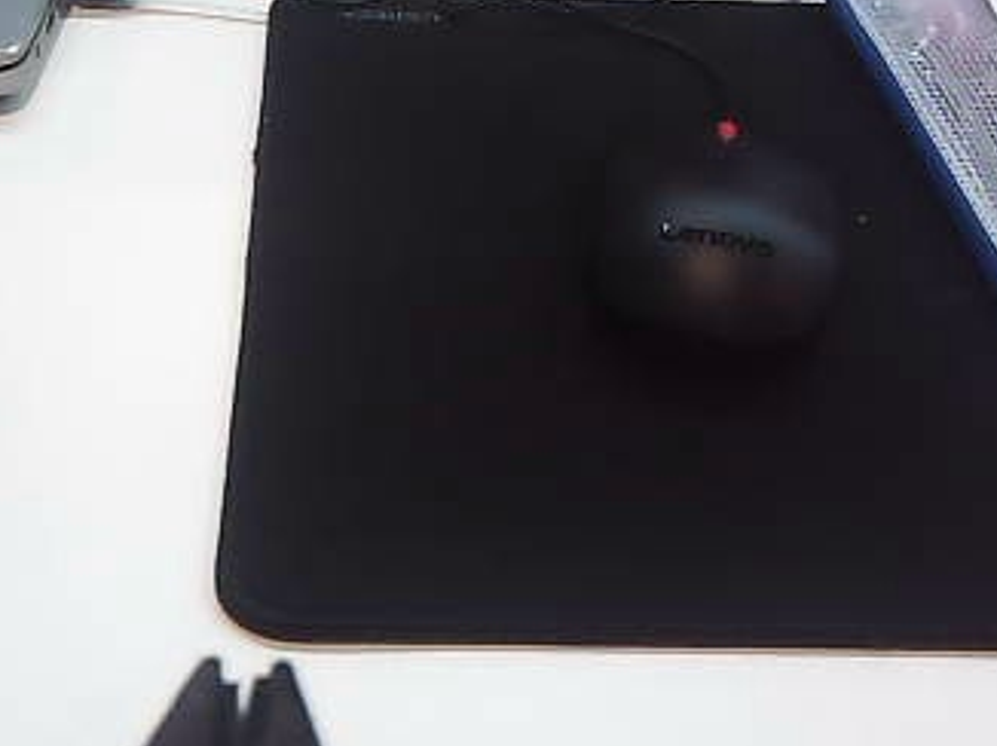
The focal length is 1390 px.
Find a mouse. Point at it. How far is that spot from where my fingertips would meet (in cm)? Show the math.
Where the fingertips would meet: pixel (248, 720), depth ≈ 9.6 cm
Mouse: pixel (717, 230), depth ≈ 33.6 cm
Ahead = object depth - fingertip depth = 33.6 - 9.6 = 24.0 cm
Right of the fingertips ≈ 9.1 cm
Down from the fingertips ≈ -2.5 cm
Straight-line distance = sqrt(ahead^2 + right^2 + down^2) = sqrt(24.0^2 + 9.1^2 + (-2.5)^2) = 25.8 cm
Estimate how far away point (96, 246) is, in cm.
37.3
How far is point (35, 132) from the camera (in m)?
0.42
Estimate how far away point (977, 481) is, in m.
0.31
